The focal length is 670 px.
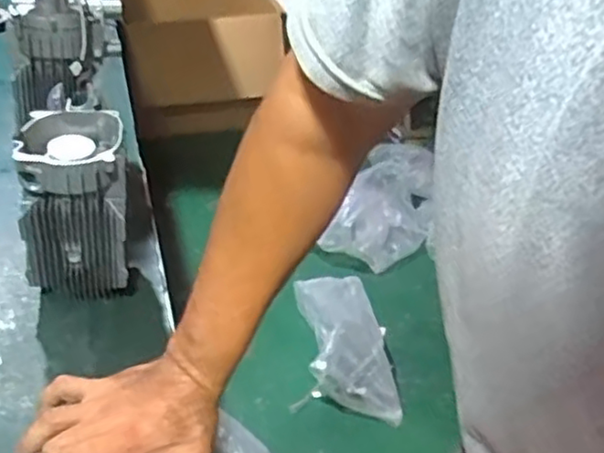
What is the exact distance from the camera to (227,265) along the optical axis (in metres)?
0.476

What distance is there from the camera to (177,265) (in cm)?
214.6

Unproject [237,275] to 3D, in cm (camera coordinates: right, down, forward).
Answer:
(-4.7, 3.6, 48.0)

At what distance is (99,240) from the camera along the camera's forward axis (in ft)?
2.480

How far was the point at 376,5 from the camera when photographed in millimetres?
340

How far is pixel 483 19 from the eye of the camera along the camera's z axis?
27.4cm

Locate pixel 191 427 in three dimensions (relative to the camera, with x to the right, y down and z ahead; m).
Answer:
(-0.085, 0.157, 0.502)

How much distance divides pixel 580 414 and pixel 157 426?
1.019 ft

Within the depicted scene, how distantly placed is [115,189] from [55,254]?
0.377 ft

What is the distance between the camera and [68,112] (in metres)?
0.767

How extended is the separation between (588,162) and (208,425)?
0.359 meters

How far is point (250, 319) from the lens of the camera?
19.74 inches

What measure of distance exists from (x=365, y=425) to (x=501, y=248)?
1.450 m

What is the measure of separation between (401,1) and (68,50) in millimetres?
767

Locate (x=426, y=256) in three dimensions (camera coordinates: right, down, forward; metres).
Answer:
(0.376, 0.103, 2.219)

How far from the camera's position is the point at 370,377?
1.691 metres

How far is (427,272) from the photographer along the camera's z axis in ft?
7.183
